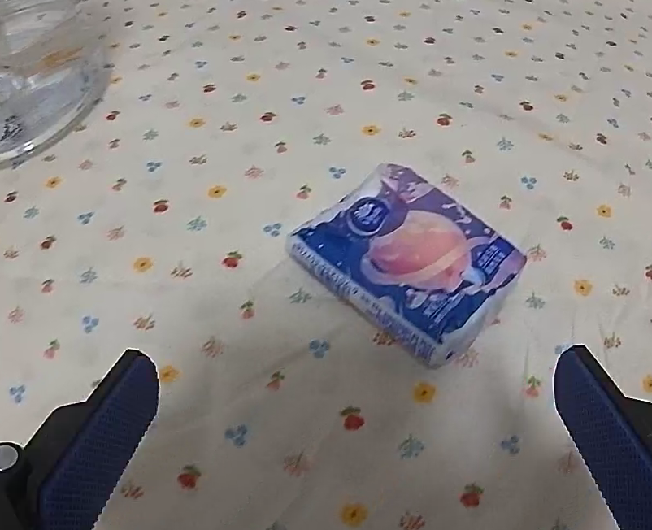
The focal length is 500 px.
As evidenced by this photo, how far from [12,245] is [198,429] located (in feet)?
0.428

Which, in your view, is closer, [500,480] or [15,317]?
[500,480]

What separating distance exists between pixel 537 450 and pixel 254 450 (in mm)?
93

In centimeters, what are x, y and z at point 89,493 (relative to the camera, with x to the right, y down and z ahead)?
(-4.3, 4.3, 7.7)

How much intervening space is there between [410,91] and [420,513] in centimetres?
20.6

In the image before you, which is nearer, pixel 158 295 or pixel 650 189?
pixel 158 295

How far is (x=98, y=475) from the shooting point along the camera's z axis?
8.2 cm

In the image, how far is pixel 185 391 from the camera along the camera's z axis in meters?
0.167

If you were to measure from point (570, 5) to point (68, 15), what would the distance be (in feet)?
1.218

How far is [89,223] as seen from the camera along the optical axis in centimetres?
21.1

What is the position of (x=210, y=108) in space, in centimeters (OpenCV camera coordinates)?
(-6.3, -8.3, 25.5)

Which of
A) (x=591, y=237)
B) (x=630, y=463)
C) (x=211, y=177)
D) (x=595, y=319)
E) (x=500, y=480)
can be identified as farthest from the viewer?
(x=211, y=177)

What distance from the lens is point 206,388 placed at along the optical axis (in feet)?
0.548

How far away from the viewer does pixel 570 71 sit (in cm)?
27.6

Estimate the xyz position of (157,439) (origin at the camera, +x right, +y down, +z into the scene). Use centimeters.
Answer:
(-5.7, 6.0, 15.7)

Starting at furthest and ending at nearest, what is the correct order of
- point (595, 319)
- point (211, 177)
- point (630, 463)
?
point (211, 177) > point (595, 319) > point (630, 463)

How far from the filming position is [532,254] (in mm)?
195

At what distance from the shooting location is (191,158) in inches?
9.16

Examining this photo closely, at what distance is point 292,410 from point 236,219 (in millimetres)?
87

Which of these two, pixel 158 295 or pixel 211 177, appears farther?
pixel 211 177

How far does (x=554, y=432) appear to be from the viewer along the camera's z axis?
153 mm

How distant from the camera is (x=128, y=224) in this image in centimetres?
20.9

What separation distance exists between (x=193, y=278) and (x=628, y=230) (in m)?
0.192
